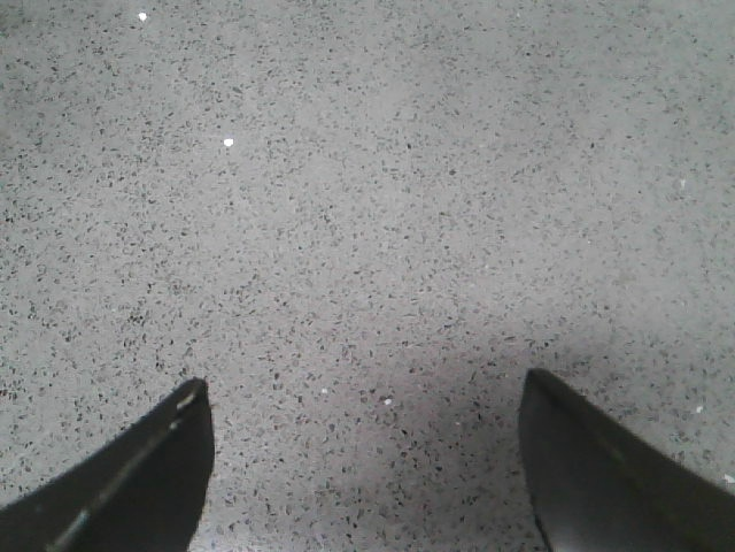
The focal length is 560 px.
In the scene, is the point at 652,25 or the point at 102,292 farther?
the point at 652,25

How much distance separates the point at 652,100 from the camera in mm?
305

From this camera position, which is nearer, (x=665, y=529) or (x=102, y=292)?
(x=665, y=529)

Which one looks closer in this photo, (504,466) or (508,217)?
(504,466)

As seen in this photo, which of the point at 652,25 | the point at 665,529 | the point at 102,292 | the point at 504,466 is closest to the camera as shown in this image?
the point at 665,529

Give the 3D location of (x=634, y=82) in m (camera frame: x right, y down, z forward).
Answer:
(0.147, -0.098, 0.310)

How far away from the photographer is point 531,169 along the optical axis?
29.1 cm

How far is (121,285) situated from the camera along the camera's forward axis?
27.1 centimetres

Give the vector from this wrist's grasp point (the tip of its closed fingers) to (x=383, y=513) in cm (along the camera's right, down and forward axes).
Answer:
(0.5, 7.0, 11.5)

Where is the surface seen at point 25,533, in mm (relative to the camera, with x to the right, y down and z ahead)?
(-38, 31, 65)

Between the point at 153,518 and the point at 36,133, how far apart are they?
0.936 ft

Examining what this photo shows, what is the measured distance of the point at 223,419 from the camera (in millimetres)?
247

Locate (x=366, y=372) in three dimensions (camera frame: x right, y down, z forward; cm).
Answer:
(0.1, 4.9, 25.3)

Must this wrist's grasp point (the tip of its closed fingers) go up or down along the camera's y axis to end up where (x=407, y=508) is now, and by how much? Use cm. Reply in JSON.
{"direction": "down", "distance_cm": 6.8}

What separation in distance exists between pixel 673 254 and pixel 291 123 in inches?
7.96

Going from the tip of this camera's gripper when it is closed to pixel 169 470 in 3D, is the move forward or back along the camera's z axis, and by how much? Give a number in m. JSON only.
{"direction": "back", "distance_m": 0.027}

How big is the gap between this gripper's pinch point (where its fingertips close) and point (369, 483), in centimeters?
13.3

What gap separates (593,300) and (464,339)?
63 mm

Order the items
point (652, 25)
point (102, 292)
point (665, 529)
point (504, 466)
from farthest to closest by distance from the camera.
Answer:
point (652, 25), point (102, 292), point (504, 466), point (665, 529)

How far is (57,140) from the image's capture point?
0.995 feet

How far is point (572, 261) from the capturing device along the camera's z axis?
27.1 centimetres

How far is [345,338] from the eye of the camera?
259mm

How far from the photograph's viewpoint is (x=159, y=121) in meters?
0.307

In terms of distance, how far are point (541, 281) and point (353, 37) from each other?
0.175 meters

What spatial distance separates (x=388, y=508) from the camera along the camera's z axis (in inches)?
9.12

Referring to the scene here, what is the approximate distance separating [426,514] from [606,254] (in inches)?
5.73

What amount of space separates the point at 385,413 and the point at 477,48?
208 mm
